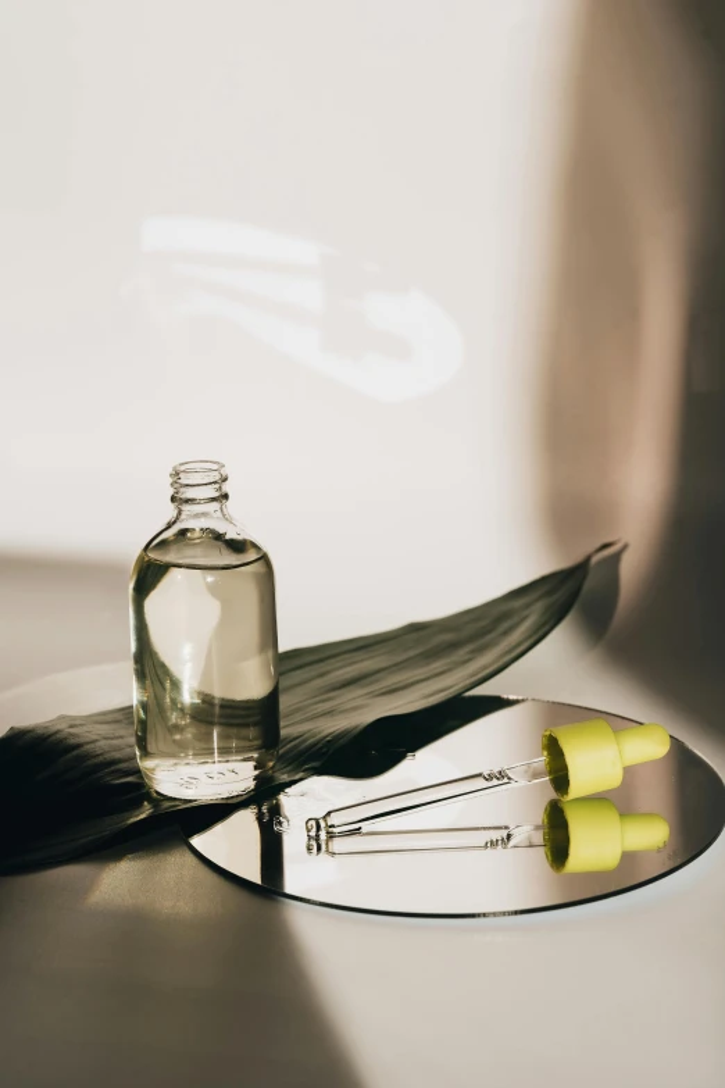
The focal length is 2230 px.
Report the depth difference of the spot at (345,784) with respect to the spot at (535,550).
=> Approx. -321 mm.
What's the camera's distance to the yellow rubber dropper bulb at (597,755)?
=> Approx. 701 mm.
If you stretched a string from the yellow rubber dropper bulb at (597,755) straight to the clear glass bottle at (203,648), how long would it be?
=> Approx. 131 mm.
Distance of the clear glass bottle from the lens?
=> Approx. 722 mm.
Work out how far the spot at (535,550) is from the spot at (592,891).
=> Approx. 401 mm.
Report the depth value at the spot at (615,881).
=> Approx. 666 mm.
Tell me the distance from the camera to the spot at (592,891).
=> Approx. 661 mm.
